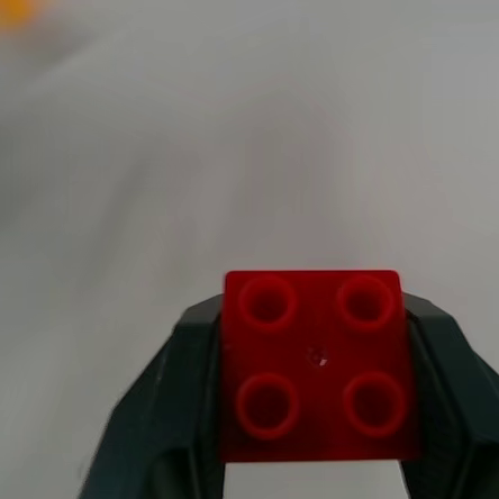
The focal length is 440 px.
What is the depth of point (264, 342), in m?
0.074
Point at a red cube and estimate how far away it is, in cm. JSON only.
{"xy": [318, 384], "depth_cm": 7.1}
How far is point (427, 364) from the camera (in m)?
0.068
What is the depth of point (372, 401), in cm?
7.1
